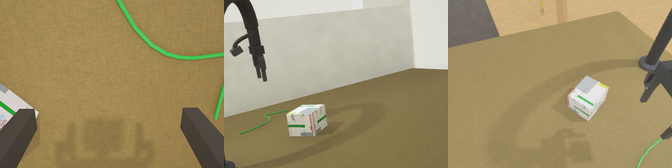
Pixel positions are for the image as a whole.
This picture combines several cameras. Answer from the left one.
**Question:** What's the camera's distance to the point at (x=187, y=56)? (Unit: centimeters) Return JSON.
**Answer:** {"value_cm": 29.7}

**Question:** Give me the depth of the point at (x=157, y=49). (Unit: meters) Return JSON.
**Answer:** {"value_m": 0.289}

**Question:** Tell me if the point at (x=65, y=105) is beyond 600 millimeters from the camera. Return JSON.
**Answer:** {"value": false}

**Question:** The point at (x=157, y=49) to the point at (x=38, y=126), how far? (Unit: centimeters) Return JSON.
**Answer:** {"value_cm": 21.0}

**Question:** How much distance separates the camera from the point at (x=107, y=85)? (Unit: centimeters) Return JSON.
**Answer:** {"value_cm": 31.3}

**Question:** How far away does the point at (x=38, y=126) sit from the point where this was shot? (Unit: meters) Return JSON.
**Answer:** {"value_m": 0.335}

